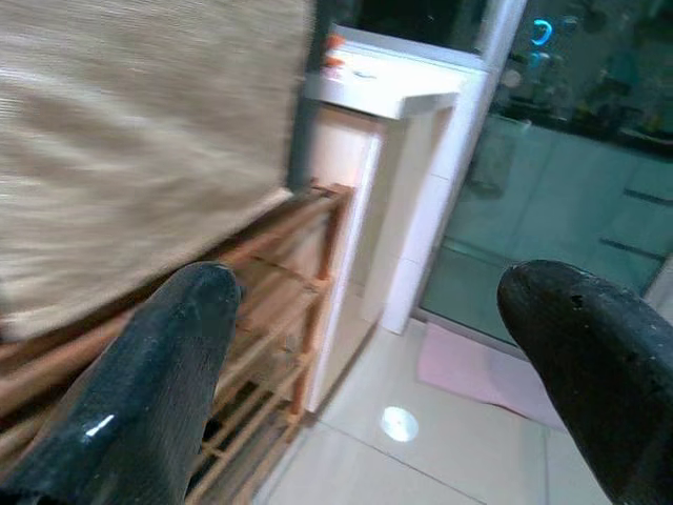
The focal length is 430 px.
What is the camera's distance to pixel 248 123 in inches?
15.76

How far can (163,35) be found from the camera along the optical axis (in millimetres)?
280

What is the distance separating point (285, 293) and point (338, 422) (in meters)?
0.496

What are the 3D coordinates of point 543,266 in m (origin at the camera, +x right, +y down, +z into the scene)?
(0.042, 0.004, 0.087)

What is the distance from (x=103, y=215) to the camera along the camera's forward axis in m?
0.282

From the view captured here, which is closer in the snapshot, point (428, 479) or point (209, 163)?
point (209, 163)

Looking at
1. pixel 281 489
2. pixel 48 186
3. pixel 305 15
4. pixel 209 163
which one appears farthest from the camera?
pixel 281 489

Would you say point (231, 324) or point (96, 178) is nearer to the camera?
point (231, 324)

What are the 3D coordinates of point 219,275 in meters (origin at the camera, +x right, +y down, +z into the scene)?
(-0.025, 0.006, 0.091)

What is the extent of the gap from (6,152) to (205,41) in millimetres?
155

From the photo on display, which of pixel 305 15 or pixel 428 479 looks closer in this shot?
pixel 305 15

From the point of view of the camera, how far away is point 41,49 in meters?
0.225

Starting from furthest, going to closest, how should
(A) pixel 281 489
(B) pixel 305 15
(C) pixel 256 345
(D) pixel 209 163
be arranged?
(A) pixel 281 489, (C) pixel 256 345, (B) pixel 305 15, (D) pixel 209 163

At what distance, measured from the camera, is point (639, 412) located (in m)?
0.063

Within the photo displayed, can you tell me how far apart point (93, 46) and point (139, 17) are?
0.121 ft

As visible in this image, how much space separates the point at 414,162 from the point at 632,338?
0.943 m

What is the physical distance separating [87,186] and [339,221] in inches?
20.15

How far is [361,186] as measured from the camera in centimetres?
73.5

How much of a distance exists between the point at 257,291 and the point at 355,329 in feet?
1.556

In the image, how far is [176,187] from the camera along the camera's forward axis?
1.094 ft

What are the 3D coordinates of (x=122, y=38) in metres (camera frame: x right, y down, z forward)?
(-0.130, -0.128, 0.257)

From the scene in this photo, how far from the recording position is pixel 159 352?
0.208 ft

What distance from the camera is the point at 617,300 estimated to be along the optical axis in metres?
0.071
